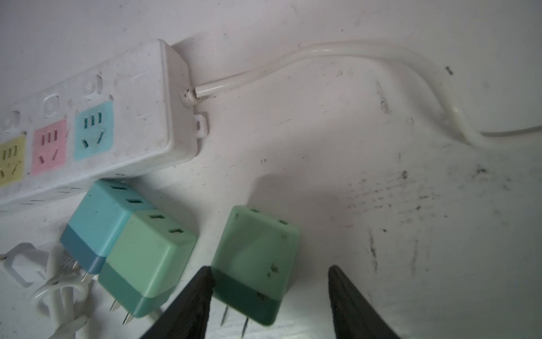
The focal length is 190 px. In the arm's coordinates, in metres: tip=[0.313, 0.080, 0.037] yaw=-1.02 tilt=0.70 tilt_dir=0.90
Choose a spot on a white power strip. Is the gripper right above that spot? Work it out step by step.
White power strip: at (88, 132)
Where the gripper would land: (270, 272)
Offset right in the picture ≈ -0.126 m
Offset up in the picture ≈ 0.078 m
Picture right, in the arm's axes = (cos(yaw), sin(yaw)) = (cos(-1.02), sin(-1.02)) = (0.523, -0.852)
Picture up, in the arm's axes = (-sin(yaw), cos(yaw)) = (0.852, 0.523)
Move = offset right * picture right + offset up * picture up = -0.126 * (0.523, -0.852) + 0.078 * (0.852, 0.523) = (0.001, 0.148) m
Target = tip + move = (0.313, 0.080) + (0.001, 0.148) = (0.314, 0.228) m
Length of the move = sqrt(0.001^2 + 0.148^2) = 0.148 m
Lined up (within 0.02 m)? 0.148 >= 0.02, so no
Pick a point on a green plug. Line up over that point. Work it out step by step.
Green plug: at (255, 244)
Where the gripper would land: (270, 272)
Offset right in the picture ≈ -0.008 m
Offset up in the picture ≈ 0.012 m
Picture right, in the arm's axes = (cos(yaw), sin(yaw)) = (cos(-1.02), sin(-1.02)) = (0.523, -0.852)
Picture up, in the arm's axes = (-sin(yaw), cos(yaw)) = (0.852, 0.523)
Move = offset right * picture right + offset up * picture up = -0.008 * (0.523, -0.852) + 0.012 * (0.852, 0.523) = (0.006, 0.013) m
Target = tip + move = (0.313, 0.080) + (0.006, 0.013) = (0.319, 0.093) m
Length of the move = sqrt(0.006^2 + 0.013^2) = 0.014 m
Lined up before the move (within 0.02 m)? 0.014 < 0.02, so yes
